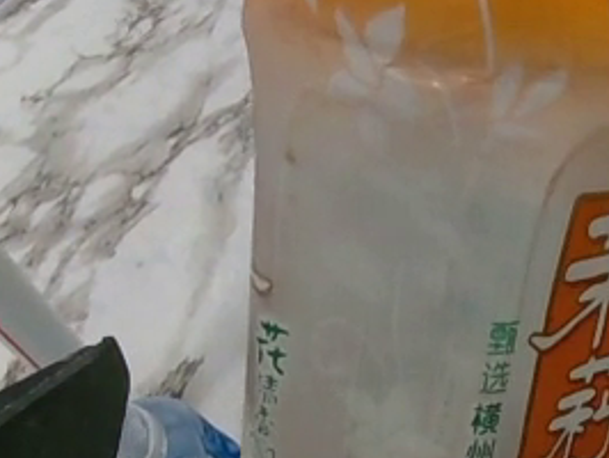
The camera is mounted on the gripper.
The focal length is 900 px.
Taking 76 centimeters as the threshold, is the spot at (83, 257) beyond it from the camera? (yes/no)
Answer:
No.
